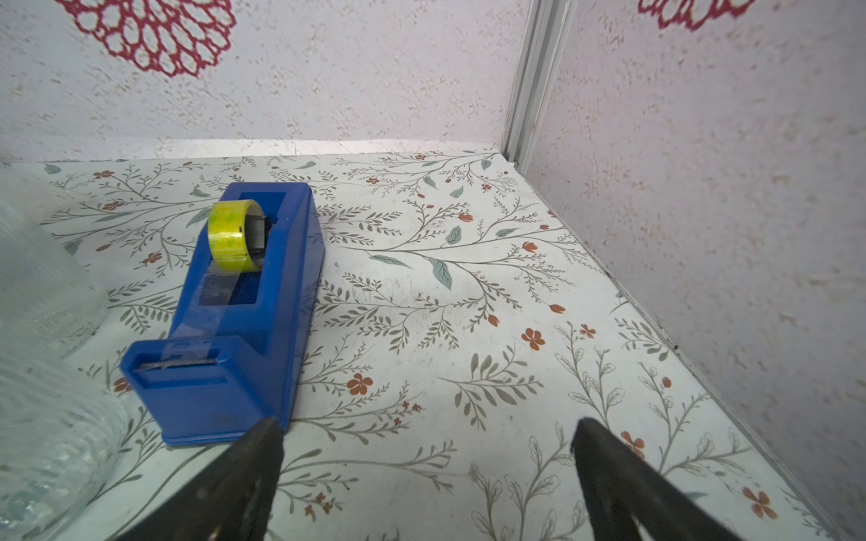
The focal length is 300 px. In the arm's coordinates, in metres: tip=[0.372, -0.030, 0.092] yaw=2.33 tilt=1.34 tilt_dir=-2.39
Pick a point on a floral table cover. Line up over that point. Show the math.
Floral table cover: pixel (479, 339)
Spot straight below the gripper: (423, 514)
Error right in the image: about 0.038 m
Error up in the image: about 0.098 m
Image right, in the arm's axes = (cos(yaw), sin(yaw)) = (cos(2.33), sin(2.33)) = (-0.688, 0.725)
Image up, in the arm's axes = (-sin(yaw), cos(yaw)) = (-0.725, -0.688)
Move = error right * image right + error up * image up = 0.038 * (-0.688, 0.725) + 0.098 * (-0.725, -0.688) = (-0.097, -0.040) m
Target = tip + move = (0.372, -0.030) + (-0.097, -0.040) = (0.275, -0.070) m
Distance to move = sqrt((-0.097)^2 + (-0.040)^2) = 0.105 m
Lined up before the move (within 0.02 m)? 0.105 >= 0.02, so no
